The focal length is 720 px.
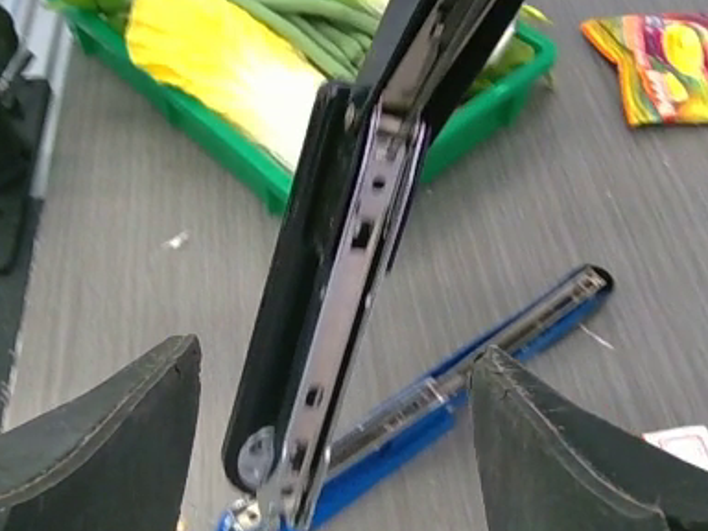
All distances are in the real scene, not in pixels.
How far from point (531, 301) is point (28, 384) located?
32.6cm

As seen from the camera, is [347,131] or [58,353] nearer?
[347,131]

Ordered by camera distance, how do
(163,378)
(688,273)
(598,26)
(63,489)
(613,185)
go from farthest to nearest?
(598,26), (613,185), (688,273), (163,378), (63,489)

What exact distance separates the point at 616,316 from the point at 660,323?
28mm

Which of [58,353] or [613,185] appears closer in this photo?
[58,353]

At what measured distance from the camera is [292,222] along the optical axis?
0.710 ft

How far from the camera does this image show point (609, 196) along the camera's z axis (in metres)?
0.535

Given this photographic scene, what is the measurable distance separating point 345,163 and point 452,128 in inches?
12.33

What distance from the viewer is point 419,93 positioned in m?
0.180

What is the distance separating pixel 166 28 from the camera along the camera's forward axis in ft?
1.589

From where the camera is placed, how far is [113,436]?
0.094 meters

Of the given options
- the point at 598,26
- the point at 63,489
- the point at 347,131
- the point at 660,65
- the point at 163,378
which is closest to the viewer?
the point at 63,489

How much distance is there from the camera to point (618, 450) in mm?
89

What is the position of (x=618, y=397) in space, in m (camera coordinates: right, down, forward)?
(0.161, 0.081, 0.441)

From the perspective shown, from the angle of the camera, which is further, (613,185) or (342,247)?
(613,185)

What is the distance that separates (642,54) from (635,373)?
28.7 centimetres

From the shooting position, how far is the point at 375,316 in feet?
1.553

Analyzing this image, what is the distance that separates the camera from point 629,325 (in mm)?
471

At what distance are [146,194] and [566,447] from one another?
1.588 ft

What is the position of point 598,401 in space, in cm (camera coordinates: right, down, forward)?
(14.8, 8.2, 43.9)

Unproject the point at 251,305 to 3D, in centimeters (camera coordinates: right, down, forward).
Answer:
(-6.8, 2.6, 47.7)

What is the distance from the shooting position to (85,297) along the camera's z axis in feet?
1.574

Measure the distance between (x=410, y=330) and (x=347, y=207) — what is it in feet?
0.918
